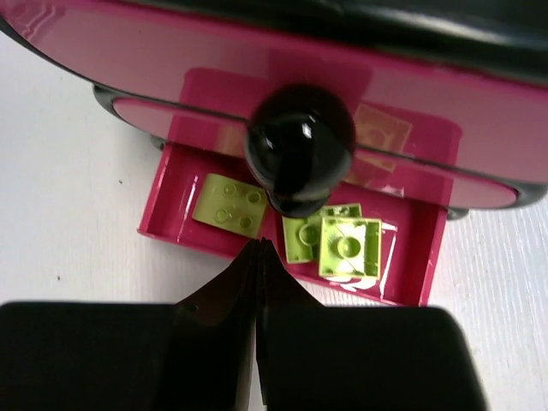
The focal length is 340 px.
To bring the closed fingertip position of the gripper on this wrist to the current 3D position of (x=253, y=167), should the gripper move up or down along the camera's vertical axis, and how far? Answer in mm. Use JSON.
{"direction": "up", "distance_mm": 28}

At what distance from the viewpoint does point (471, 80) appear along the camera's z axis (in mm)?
66

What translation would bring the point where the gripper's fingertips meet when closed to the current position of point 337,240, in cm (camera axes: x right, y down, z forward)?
(4.1, -0.1, 3.2)

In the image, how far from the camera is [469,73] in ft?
0.21

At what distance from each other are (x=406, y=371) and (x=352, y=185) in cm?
20.3

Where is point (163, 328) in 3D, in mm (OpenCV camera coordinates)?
(-11, 11, 32)

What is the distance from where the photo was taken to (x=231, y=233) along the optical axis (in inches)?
8.90

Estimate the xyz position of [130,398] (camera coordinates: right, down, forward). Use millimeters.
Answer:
(-12, 16, 28)

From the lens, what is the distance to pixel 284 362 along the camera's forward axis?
0.100 ft

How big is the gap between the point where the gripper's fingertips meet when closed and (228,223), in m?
0.06

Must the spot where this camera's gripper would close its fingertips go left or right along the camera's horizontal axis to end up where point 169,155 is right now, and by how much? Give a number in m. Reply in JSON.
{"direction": "left", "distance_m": 0.057}

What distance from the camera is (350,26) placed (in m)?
0.06

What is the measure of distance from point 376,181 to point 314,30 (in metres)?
0.10

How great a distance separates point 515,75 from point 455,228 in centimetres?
19.3

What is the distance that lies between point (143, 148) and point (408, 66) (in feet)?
0.73

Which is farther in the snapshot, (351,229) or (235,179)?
(235,179)

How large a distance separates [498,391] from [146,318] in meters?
0.27

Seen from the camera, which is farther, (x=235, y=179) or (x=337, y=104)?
(x=235, y=179)

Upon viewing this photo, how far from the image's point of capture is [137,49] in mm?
89

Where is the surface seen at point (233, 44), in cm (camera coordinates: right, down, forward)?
(-0.9, -3.8, 7.5)

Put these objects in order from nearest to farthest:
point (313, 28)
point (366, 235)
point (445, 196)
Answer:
point (313, 28) → point (445, 196) → point (366, 235)

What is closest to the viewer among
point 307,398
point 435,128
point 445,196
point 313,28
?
point 307,398

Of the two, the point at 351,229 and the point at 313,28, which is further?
the point at 351,229

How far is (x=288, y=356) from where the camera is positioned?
3.1 centimetres

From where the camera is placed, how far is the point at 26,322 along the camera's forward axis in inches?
1.28

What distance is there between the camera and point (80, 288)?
241 millimetres

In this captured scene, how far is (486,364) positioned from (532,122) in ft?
0.68
